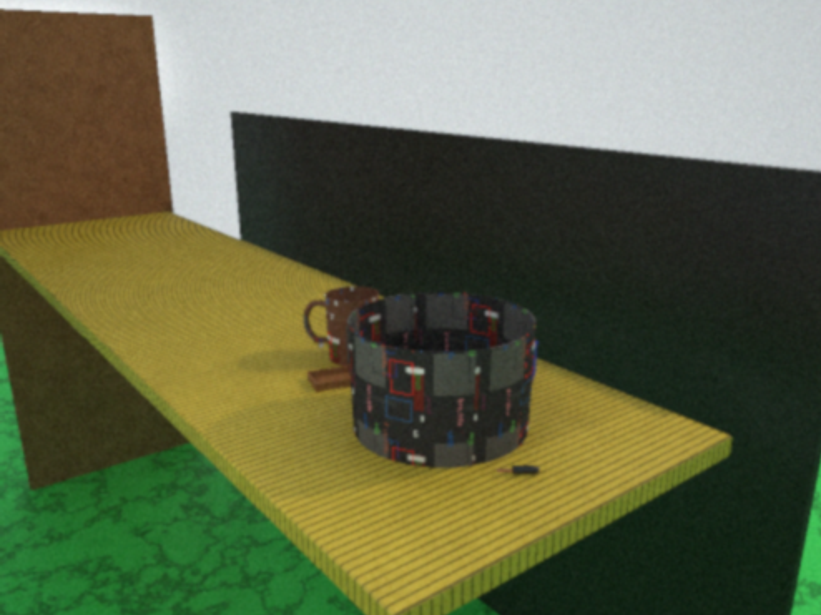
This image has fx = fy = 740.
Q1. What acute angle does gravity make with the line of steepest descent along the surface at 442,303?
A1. 1 degree

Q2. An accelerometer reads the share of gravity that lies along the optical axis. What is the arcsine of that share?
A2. 18 degrees

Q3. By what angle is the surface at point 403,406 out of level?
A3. 89 degrees

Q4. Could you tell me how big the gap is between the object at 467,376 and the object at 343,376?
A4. 2 inches

